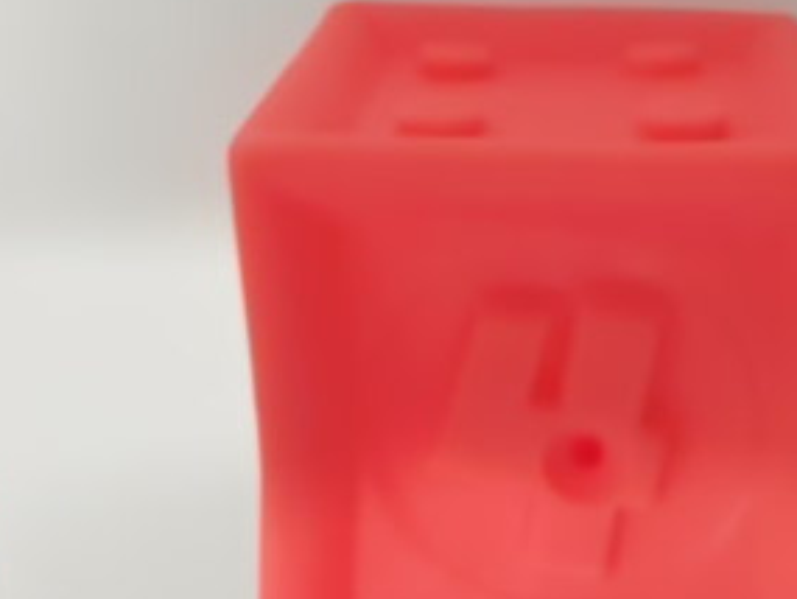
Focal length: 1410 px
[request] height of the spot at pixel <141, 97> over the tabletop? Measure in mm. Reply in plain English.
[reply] It's 0 millimeters up.
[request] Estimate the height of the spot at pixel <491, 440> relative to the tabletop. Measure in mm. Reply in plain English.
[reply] Its height is 50 millimeters.
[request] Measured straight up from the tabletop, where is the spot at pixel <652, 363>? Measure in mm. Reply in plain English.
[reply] It's 49 millimeters up.
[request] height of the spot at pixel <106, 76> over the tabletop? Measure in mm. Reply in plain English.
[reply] It's 0 millimeters up.
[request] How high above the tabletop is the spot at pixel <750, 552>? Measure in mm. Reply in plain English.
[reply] Its height is 50 millimeters.
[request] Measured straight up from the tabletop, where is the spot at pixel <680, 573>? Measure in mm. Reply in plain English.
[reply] It's 50 millimeters up.
